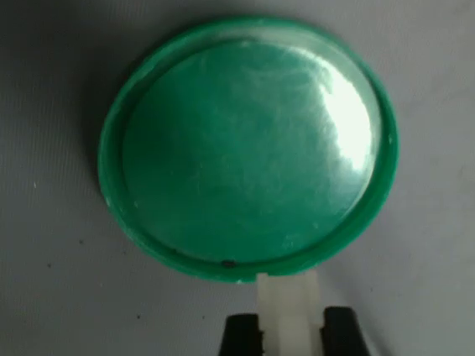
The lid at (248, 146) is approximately 8.8 cm in width.
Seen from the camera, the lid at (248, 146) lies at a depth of 15.2 cm.
